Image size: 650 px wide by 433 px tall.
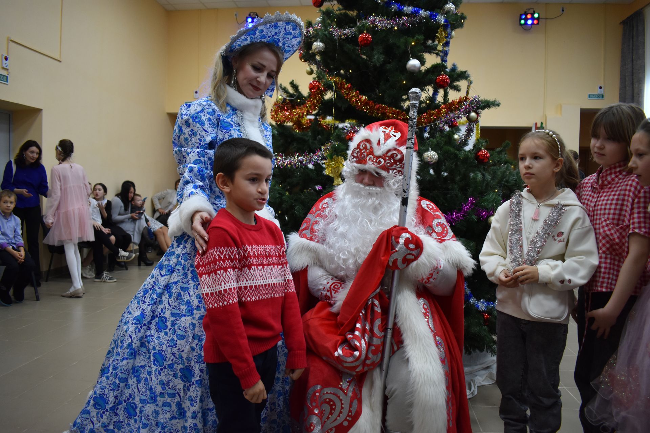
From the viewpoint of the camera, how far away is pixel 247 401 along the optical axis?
1.49 m

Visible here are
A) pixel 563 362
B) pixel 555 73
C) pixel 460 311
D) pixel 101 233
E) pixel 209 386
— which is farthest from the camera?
pixel 555 73

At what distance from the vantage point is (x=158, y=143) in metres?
9.64

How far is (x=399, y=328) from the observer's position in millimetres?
1830

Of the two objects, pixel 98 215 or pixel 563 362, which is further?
pixel 98 215

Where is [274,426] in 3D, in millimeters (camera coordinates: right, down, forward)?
(-219, 915, 1927)

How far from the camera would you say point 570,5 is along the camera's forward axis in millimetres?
8852

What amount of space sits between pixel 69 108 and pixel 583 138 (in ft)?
34.6

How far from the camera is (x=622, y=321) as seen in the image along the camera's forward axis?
1.80m

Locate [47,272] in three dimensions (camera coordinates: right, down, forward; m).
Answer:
(-3.77, 0.77, 6.03)

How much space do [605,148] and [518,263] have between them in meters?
0.61

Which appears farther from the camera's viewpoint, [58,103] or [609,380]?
[58,103]

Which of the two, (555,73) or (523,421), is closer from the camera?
(523,421)

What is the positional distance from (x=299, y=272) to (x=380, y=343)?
1.63ft

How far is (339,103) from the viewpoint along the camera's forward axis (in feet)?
10.3

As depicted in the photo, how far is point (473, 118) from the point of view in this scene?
3.00m

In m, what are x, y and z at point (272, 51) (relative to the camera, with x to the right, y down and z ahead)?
(-0.24, -0.74, 2.00)

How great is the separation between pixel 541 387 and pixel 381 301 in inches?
28.9

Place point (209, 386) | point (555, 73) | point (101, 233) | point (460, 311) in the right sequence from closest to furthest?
point (209, 386), point (460, 311), point (101, 233), point (555, 73)

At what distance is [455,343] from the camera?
6.20 feet

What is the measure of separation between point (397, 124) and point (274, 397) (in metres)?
1.35

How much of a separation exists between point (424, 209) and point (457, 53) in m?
8.08

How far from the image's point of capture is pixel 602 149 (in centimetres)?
188
